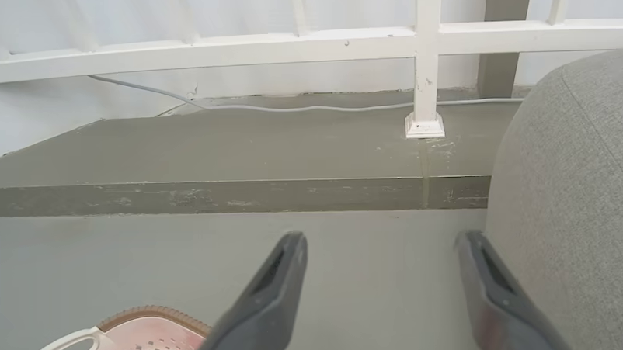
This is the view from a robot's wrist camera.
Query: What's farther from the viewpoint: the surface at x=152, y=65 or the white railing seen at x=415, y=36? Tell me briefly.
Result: That's the surface at x=152, y=65.
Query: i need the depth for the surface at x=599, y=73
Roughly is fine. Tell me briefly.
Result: About 29 centimeters from the camera.
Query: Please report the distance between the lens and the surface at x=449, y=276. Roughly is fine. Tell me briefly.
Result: Maybe 52 centimeters.
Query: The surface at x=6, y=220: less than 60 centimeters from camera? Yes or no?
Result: No
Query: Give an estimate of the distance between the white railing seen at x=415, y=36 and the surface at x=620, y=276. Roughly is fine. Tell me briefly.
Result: Approximately 50 centimeters.
